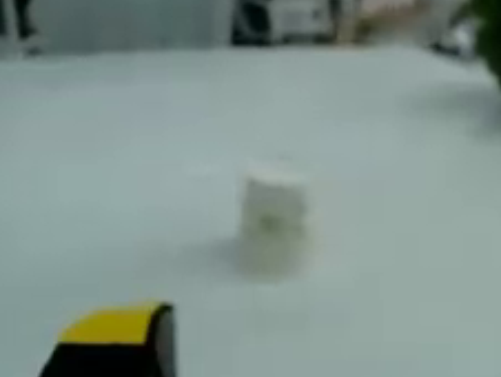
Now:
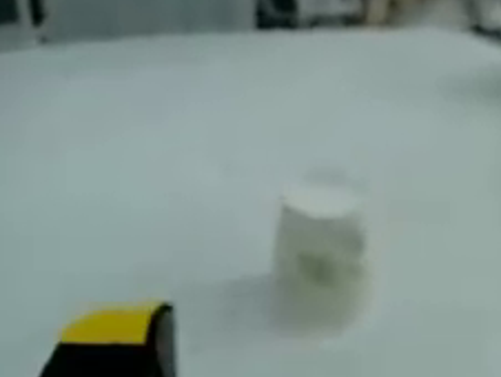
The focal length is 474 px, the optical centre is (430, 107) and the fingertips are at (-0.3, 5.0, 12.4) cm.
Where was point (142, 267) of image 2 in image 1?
[125, 271]
